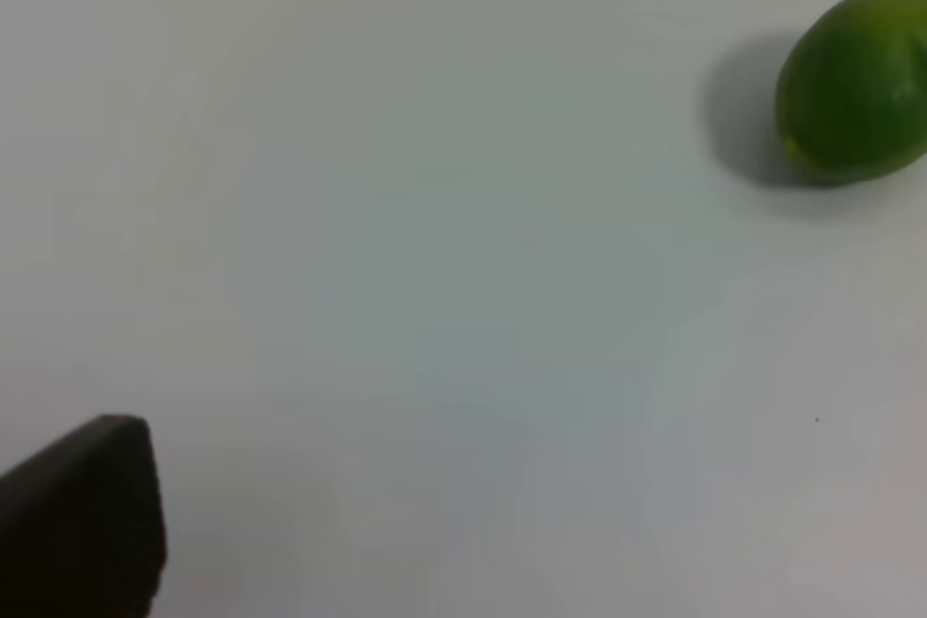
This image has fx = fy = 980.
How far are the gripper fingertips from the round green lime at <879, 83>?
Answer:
About 27.9cm.
